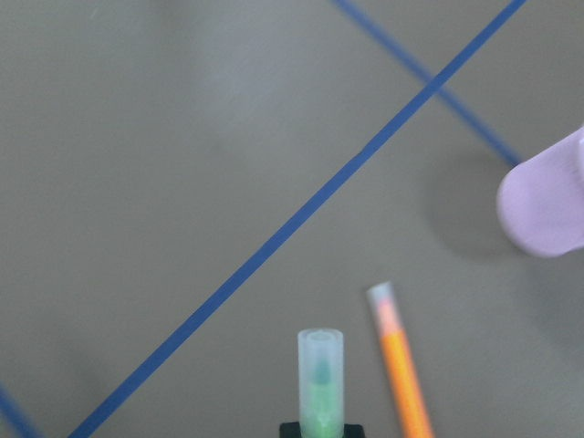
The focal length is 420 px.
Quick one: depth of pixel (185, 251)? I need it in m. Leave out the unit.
0.32

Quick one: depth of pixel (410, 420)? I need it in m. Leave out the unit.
0.31

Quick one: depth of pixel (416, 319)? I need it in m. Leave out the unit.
0.33

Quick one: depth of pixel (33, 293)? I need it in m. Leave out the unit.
0.30

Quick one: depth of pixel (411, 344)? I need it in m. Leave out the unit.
0.32

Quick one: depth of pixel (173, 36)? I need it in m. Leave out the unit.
0.36

